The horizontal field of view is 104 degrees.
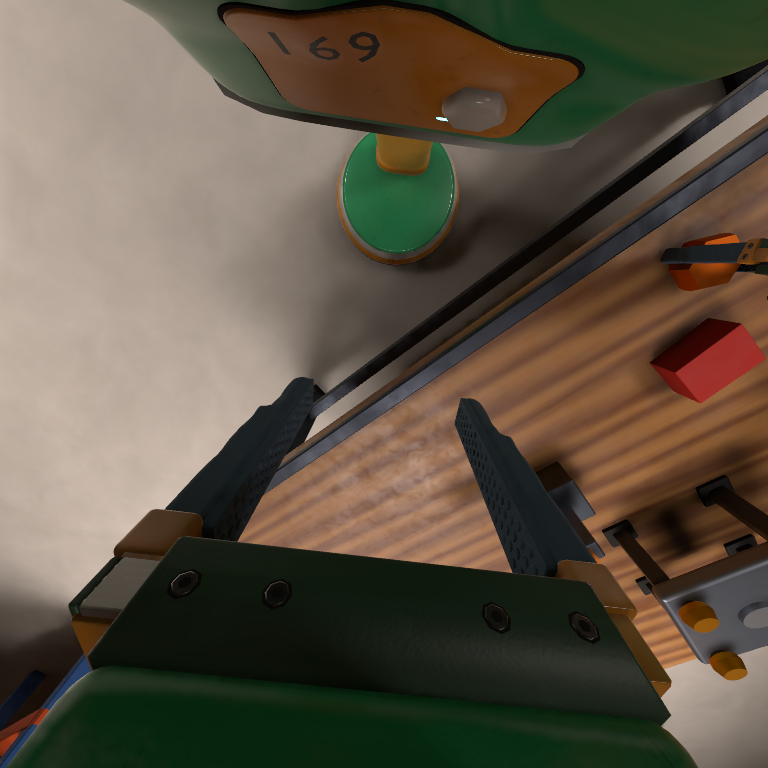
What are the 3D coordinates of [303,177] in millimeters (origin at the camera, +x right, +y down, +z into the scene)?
(-293, -752, 1090)

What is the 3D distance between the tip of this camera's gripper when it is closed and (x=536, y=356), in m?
0.362

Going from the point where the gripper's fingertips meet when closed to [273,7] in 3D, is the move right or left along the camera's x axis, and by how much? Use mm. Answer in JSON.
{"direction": "left", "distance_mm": 37}

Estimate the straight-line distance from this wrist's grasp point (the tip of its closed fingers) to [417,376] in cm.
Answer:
28.4

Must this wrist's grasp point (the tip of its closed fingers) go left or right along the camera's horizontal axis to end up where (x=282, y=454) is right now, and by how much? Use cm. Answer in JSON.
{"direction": "left", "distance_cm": 4.2}

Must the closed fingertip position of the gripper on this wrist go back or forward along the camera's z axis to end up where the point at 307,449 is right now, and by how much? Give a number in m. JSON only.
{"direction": "forward", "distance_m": 0.333}

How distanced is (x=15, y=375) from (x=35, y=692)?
3.060 metres

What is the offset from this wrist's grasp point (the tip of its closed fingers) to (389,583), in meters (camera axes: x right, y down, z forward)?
(0.000, 0.026, -0.114)

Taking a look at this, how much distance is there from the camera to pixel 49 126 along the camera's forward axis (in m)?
1.051

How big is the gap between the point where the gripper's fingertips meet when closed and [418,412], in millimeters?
325

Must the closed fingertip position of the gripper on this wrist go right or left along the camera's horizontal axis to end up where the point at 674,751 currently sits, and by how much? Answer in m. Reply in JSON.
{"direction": "right", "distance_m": 0.036}

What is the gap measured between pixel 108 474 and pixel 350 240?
5.836 ft

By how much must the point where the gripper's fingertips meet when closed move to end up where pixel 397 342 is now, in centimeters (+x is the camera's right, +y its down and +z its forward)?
(4.8, -16.1, 92.3)

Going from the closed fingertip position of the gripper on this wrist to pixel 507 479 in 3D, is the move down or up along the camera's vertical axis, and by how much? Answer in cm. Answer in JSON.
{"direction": "down", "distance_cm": 2.3}

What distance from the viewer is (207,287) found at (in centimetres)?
124.2

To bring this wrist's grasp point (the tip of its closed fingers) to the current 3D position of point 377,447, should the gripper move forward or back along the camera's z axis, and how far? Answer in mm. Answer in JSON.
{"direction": "forward", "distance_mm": 345}

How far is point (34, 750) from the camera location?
0.032m

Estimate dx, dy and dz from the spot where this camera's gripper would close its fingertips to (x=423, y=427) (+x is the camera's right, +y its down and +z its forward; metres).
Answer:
(0.064, 0.062, 0.328)

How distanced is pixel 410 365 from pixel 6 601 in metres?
3.212

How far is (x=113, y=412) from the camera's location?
1.476 metres
